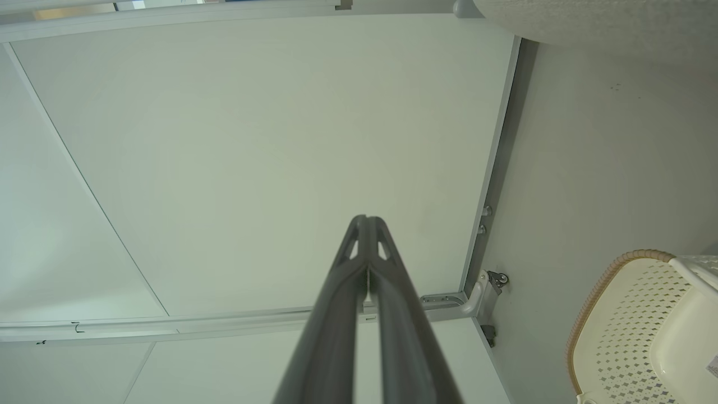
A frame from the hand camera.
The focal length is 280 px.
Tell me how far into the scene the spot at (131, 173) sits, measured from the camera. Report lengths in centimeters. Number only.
77.5
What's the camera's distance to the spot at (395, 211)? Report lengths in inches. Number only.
35.3
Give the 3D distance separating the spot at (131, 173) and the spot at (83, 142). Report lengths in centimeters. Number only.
13.9
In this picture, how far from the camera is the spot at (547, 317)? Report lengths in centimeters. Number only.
72.1
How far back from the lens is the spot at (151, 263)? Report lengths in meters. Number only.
0.951
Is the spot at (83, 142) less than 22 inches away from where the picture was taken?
no
